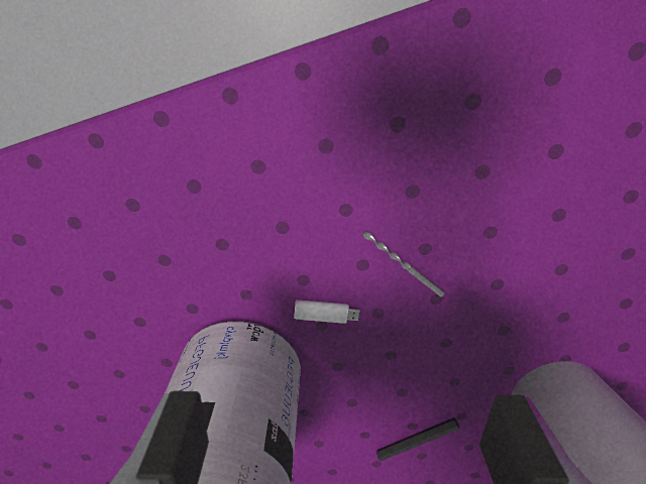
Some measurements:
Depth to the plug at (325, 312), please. Close to 23.5 centimeters.
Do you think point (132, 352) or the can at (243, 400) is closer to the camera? Closer: the can at (243, 400)
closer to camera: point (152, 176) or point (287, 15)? Point (152, 176) is nearer.
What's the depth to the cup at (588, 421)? Maybe 21.5 centimeters.
